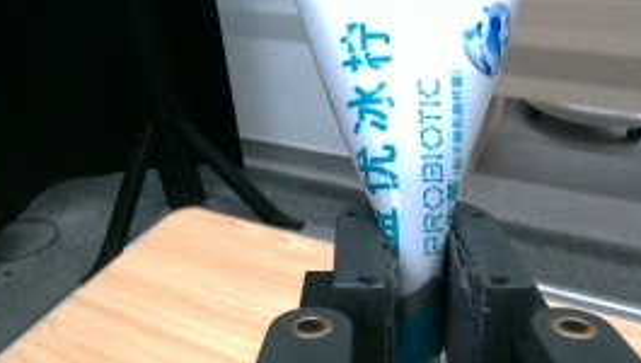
Question: Please identify which of the white toothpaste tube at [409, 78] and the spot at pixel [52, 124] is nearest the camera.
(A) the white toothpaste tube at [409, 78]
(B) the spot at pixel [52, 124]
Answer: (A)

Question: Let me know the depth of the spot at pixel [390, 163].
(A) 15 cm
(B) 9 cm
Answer: (B)

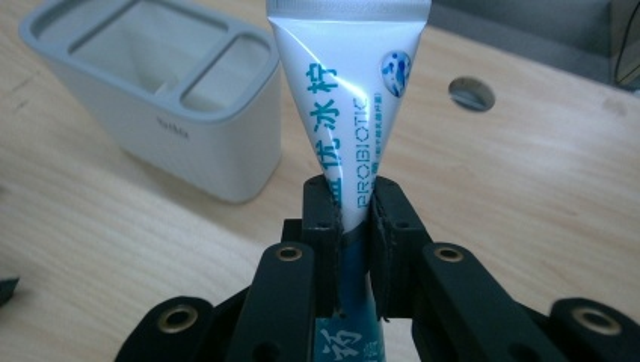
Question: Please identify which of the holder at [187, 142] and the toothpaste tube at [347, 97] is nearest the camera.
(A) the holder
(B) the toothpaste tube
Answer: (B)

Question: Let me know the depth of the spot at pixel [267, 130].
(A) 7 cm
(B) 13 cm
(C) 22 cm
(D) 39 cm
Answer: (C)

